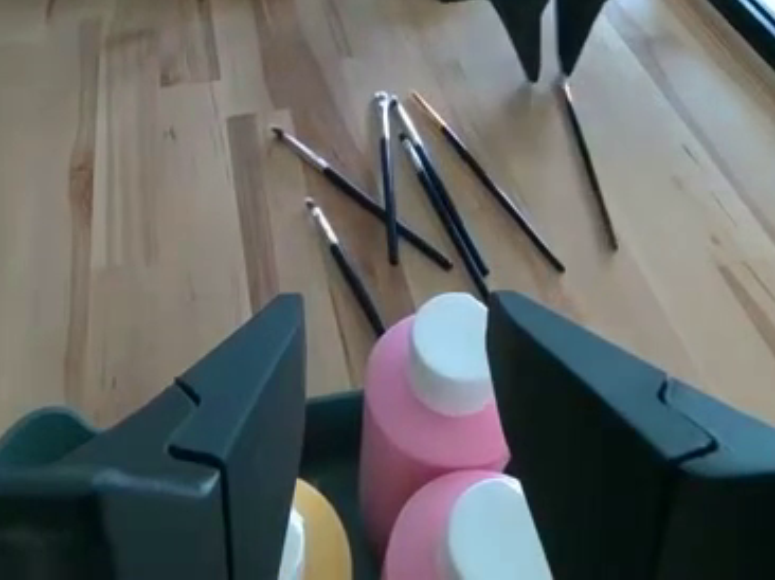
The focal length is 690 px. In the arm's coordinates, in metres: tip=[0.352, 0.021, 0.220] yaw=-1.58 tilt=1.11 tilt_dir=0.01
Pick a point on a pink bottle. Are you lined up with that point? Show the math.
Pink bottle: at (430, 418)
Where the gripper would land, going straight down: (399, 513)
Error right in the picture: about 0.010 m
Error up in the picture: about 0.022 m
Picture right, in the arm's axes = (cos(yaw), sin(yaw)) = (cos(-1.58), sin(-1.58)) = (-0.009, -1.000)
Picture up, in the arm's axes = (-sin(yaw), cos(yaw)) = (1.000, -0.009)
Move = error right * picture right + error up * picture up = 0.010 * (-0.009, -1.000) + 0.022 * (1.000, -0.009) = (0.022, -0.010) m
Target = tip + move = (0.352, 0.021) + (0.022, -0.010) = (0.374, 0.011) m
Length of the move = sqrt(0.022^2 + (-0.010)^2) = 0.024 m
Lined up (within 0.02 m)? 0.024 >= 0.02, so no
